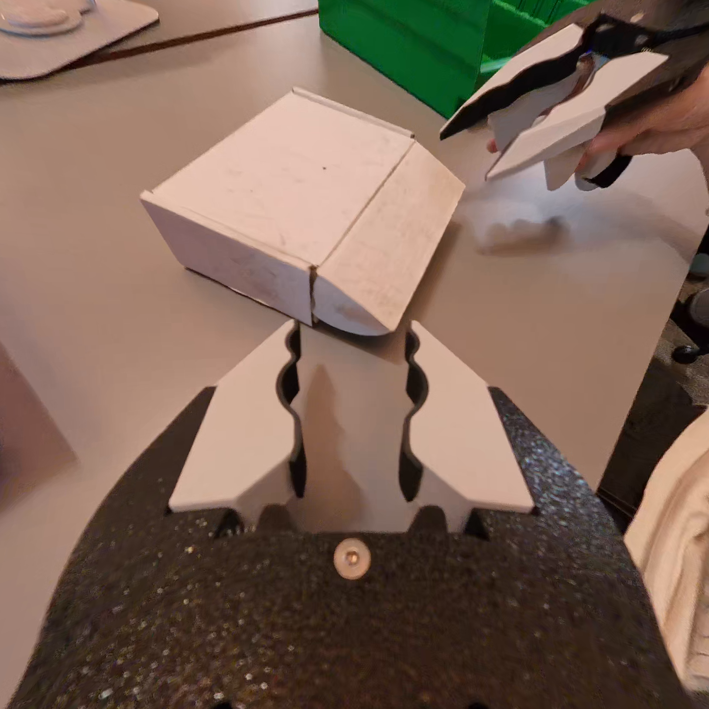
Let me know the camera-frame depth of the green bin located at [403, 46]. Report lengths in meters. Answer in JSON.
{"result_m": 0.336}
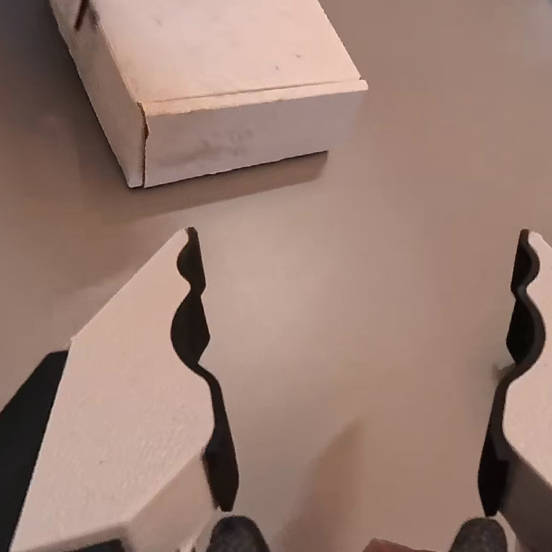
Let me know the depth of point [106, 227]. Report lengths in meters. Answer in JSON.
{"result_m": 0.225}
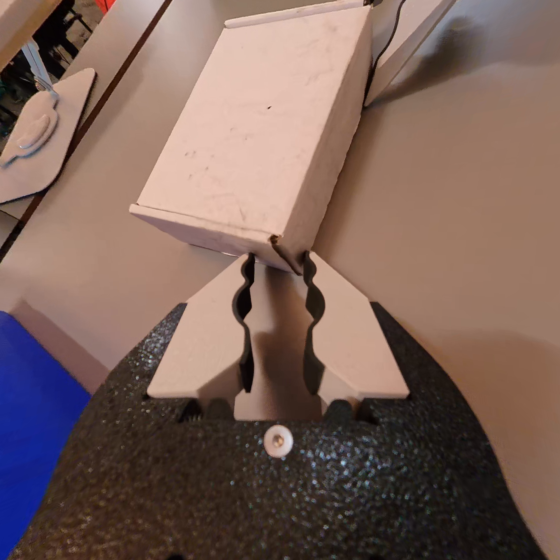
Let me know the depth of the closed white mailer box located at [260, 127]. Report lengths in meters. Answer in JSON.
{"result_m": 0.135}
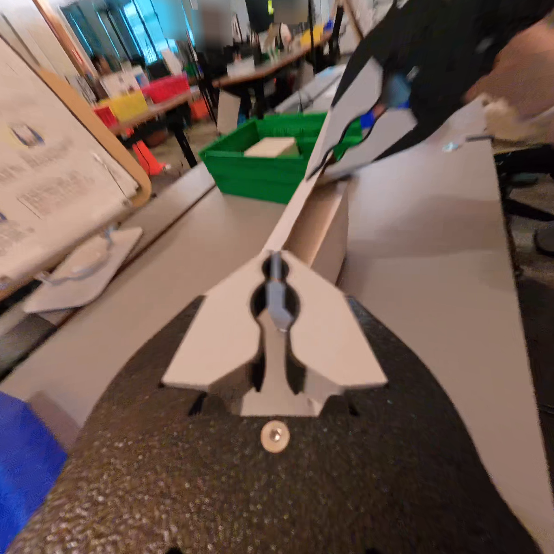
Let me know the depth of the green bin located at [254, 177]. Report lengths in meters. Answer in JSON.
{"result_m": 0.462}
